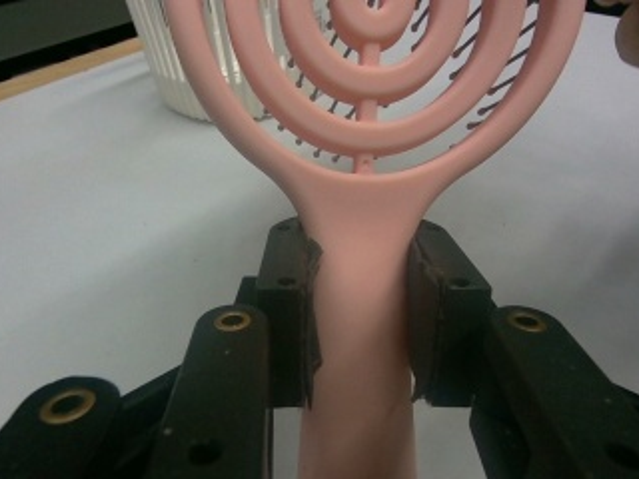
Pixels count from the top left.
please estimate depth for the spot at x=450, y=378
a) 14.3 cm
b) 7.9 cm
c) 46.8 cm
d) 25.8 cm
b) 7.9 cm
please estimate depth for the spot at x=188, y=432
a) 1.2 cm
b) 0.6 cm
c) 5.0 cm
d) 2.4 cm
c) 5.0 cm
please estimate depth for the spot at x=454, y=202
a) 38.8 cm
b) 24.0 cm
b) 24.0 cm
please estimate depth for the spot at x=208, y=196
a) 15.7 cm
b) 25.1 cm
b) 25.1 cm
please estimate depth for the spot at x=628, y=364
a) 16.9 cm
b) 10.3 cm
a) 16.9 cm
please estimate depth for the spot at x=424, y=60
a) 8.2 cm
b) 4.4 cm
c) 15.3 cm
a) 8.2 cm
